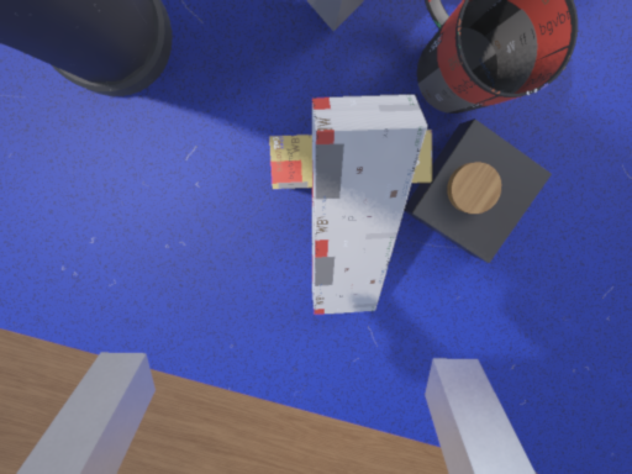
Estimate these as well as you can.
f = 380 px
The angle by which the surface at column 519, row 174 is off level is 0°.
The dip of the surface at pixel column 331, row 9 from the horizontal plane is 90°.
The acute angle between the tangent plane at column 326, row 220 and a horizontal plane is 43°.
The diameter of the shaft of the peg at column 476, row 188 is 3.8 centimeters.
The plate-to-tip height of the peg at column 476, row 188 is 0.8 centimeters.
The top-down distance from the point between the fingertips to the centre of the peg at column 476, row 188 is 14.5 centimeters.
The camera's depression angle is 80°.
